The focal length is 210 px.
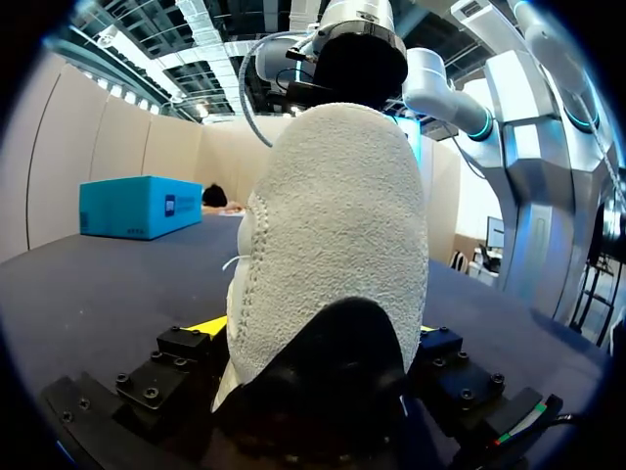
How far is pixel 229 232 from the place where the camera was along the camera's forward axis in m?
0.543

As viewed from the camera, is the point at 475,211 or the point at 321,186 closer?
the point at 321,186

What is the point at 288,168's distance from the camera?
6.1 centimetres

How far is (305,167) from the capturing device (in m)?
0.061

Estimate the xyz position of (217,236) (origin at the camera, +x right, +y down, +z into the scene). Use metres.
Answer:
(-0.230, -0.009, 0.472)

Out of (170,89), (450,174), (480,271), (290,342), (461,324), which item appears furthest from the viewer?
(170,89)

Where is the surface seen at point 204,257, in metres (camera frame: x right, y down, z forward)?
(-0.172, 0.027, 0.303)

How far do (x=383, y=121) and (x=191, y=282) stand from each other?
23.6 centimetres

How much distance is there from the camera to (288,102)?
152 millimetres

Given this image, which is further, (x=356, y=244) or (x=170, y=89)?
(x=170, y=89)

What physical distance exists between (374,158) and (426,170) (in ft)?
8.912

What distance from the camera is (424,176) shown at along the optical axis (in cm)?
220.9

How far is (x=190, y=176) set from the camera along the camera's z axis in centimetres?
236.4

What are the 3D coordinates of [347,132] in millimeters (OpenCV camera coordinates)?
(12, -35, 61)

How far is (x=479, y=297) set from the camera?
21.5 cm

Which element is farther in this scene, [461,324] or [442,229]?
[442,229]

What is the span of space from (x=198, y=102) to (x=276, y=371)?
5877 millimetres

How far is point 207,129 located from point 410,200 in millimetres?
3046

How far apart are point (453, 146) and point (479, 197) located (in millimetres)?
1183

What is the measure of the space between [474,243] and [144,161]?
13.882ft

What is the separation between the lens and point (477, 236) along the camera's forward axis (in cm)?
212.0

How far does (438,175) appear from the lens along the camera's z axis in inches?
90.09

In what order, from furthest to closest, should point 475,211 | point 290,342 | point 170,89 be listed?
1. point 170,89
2. point 475,211
3. point 290,342
